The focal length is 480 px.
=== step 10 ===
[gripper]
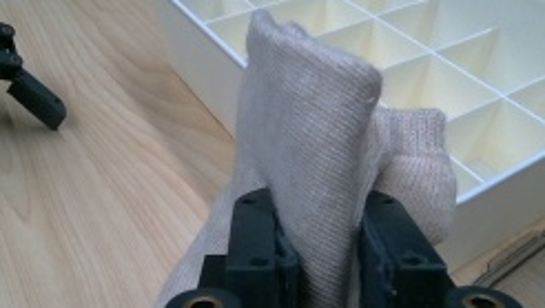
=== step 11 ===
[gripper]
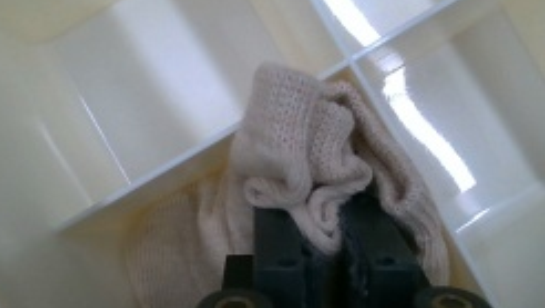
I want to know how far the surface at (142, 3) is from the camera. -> The camera is 141 mm from the surface at (142, 3).
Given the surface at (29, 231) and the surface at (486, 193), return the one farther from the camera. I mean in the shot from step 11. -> That's the surface at (486, 193).
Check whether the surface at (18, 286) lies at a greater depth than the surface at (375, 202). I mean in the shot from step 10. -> yes
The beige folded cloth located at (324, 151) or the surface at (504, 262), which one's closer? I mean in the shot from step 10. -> The beige folded cloth located at (324, 151), I think.
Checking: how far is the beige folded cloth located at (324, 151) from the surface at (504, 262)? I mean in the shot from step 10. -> Around 203 mm, point to point.
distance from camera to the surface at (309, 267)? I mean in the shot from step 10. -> It's 86 mm away.
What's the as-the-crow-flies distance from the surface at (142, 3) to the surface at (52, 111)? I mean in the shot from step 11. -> ~40 mm
